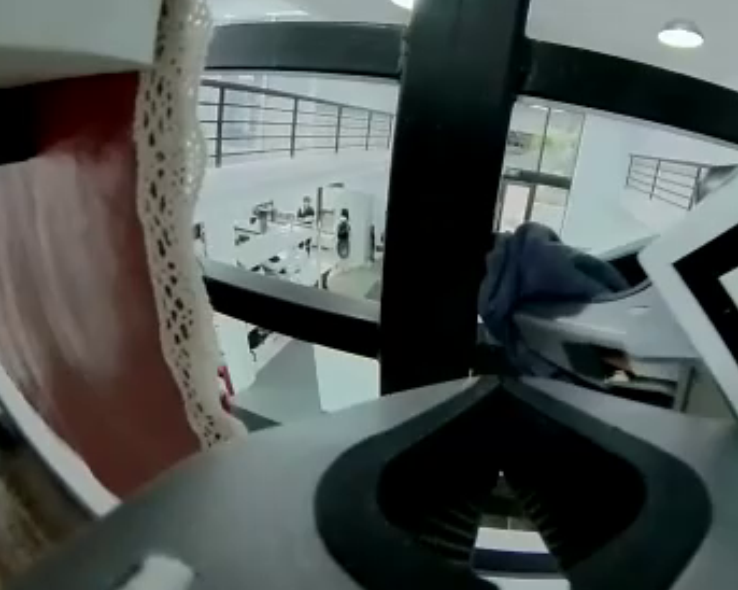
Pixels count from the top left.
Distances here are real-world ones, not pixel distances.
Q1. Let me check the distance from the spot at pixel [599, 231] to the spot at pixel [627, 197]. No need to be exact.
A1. Roughly 1.1 m

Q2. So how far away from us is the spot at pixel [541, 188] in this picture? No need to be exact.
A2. Roughly 6.7 m

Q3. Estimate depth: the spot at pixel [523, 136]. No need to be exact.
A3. Roughly 6.4 m

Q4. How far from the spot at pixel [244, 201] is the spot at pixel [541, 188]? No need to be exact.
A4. Roughly 6.4 m

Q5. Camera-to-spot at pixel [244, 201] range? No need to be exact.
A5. Roughly 3.6 m

